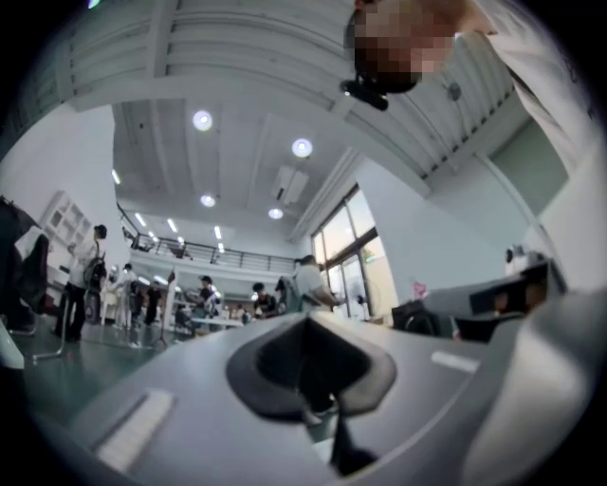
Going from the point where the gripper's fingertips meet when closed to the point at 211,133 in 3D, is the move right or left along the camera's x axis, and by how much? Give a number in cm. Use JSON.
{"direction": "left", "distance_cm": 322.7}

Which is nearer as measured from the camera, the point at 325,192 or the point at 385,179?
the point at 385,179

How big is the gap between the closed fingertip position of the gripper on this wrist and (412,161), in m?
2.580

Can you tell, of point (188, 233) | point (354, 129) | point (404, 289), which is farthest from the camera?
point (188, 233)

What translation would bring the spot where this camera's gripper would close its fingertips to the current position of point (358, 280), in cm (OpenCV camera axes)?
(140.9, 94.0, 350.0)

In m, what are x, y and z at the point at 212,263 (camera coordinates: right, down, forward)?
(-4.015, 0.872, 5.539)

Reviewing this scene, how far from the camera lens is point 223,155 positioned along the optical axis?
438.6cm

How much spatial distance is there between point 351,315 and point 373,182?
3519 millimetres

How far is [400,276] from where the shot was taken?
2.220 meters

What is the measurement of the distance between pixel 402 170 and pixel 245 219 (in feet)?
21.833

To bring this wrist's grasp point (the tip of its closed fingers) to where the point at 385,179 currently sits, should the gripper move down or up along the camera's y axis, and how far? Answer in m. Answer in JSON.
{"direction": "up", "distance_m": 1.486}

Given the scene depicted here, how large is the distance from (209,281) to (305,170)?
485.6cm

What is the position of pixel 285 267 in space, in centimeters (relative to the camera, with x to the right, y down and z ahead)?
(-92.7, 115.6, 679.4)

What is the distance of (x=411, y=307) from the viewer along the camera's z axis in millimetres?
1341

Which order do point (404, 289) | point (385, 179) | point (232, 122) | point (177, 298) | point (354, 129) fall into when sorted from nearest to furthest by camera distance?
point (354, 129) → point (404, 289) → point (385, 179) → point (232, 122) → point (177, 298)

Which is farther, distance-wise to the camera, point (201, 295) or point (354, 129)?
point (201, 295)

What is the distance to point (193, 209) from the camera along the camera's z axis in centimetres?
568.3

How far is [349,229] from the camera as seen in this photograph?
4247 mm

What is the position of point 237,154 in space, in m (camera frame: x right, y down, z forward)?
(-2.492, -3.302, 4.462)

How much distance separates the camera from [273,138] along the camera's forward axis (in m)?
4.050

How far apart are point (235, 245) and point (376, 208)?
19.143 feet

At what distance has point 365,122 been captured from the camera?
4.130 ft

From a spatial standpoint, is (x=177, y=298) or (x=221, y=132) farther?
(x=177, y=298)

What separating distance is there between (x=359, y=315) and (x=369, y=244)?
185.7 cm

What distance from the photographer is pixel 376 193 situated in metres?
3.030

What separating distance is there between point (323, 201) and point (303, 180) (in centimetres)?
104.4

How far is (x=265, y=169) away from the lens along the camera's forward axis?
5113 millimetres
